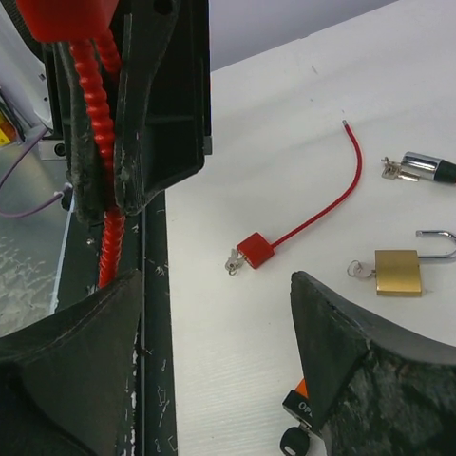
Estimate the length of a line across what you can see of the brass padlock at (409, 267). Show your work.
Real size ~ 4.7 cm
Opposite edges: (401, 250), (422, 293)
Size in the image = sqrt((422 - 401)**2 + (293 - 250)**2) = 48 px
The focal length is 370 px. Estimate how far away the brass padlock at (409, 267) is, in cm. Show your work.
Distance = focal length * real size / size in the image = 370 * 4.7 / 48 = 36.2 cm
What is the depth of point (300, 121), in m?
0.564
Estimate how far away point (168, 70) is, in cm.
15.0
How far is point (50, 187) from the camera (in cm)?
67.3
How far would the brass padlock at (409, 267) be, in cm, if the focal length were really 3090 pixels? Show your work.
Distance = focal length * real size / size in the image = 3090 * 4.7 / 48 = 302.6 cm
